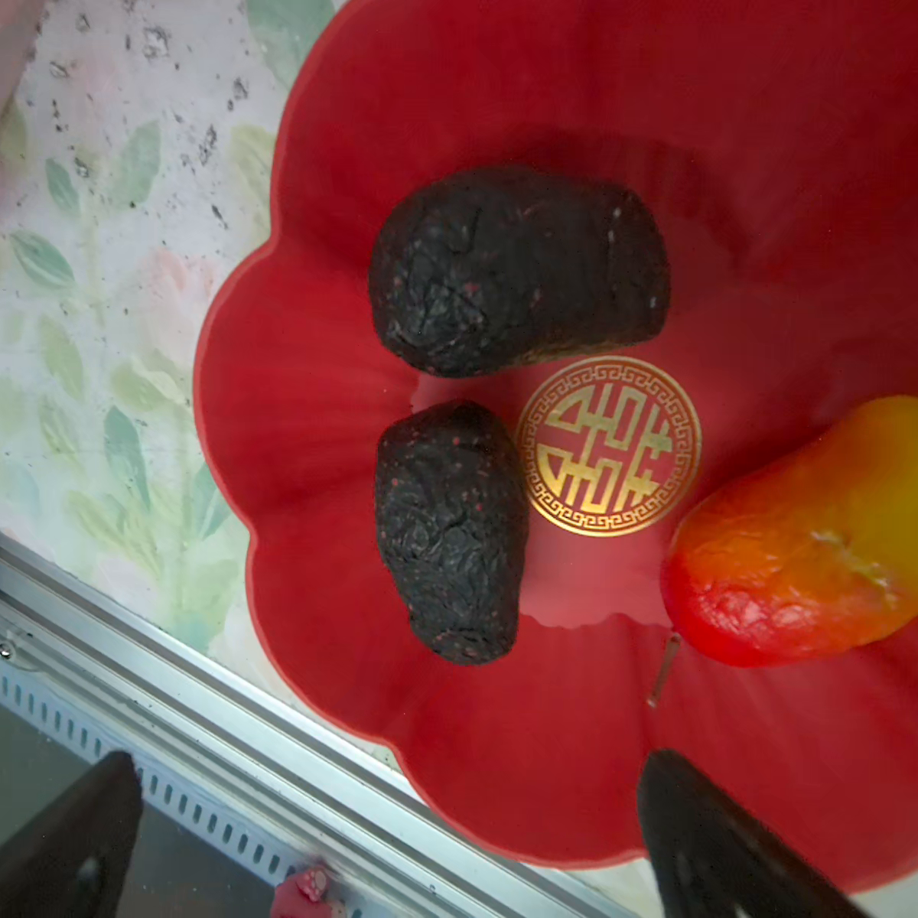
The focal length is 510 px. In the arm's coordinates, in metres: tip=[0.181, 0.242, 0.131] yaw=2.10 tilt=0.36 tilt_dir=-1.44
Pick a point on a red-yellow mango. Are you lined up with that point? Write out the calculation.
Red-yellow mango: pixel (831, 533)
Going straight down, the gripper lands at: (466, 589)
Gap right in the image ≈ 0.088 m
Gap up in the image ≈ 0.026 m
Image right, in the arm's axes = (cos(yaw), sin(yaw)) = (cos(2.10), sin(2.10)) = (-0.505, 0.863)
Image up, in the arm's axes = (-sin(yaw), cos(yaw)) = (-0.863, -0.505)
Move = gap right × image right + gap up × image up = 0.088 × (-0.505, 0.863) + 0.026 × (-0.863, -0.505) = (-0.067, 0.063) m
Goal = tip + move = (0.181, 0.242) + (-0.067, 0.063) = (0.114, 0.305) m
Length of the move = √((-0.067)² + 0.063²) = 0.092 m
Lined up (within 0.02 m)? 0.092 ≥ 0.02, so no
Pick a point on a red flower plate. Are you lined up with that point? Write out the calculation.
Red flower plate: pixel (861, 160)
Going straight down, the gripper lands at: (466, 589)
Gap right in the image ≈ 0.083 m
Gap up in the image ≈ 0.107 m
Image right, in the arm's axes = (cos(yaw), sin(yaw)) = (cos(2.10), sin(2.10)) = (-0.505, 0.863)
Image up, in the arm's axes = (-sin(yaw), cos(yaw)) = (-0.863, -0.505)
Move = gap right × image right + gap up × image up = 0.083 × (-0.505, 0.863) + 0.107 × (-0.863, -0.505) = (-0.134, 0.018) m
Goal = tip + move = (0.181, 0.242) + (-0.134, 0.018) = (0.047, 0.260) m
Length of the move = √((-0.134)² + 0.018²) = 0.135 m
Lined up (within 0.02 m)? 0.135 ≥ 0.02, so no
